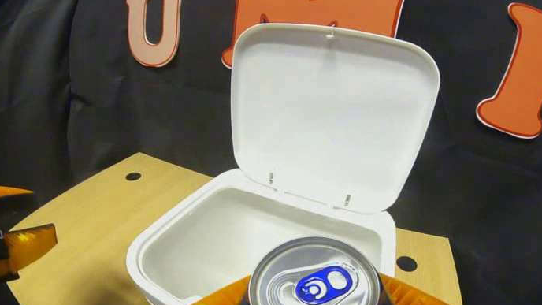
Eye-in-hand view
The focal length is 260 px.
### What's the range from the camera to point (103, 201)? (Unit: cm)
65cm

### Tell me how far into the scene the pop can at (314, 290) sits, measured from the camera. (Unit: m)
0.10m

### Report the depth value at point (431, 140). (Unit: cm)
40cm

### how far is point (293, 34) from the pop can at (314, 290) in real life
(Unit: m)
0.22m

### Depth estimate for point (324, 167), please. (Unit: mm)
252mm

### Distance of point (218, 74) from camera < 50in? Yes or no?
Yes

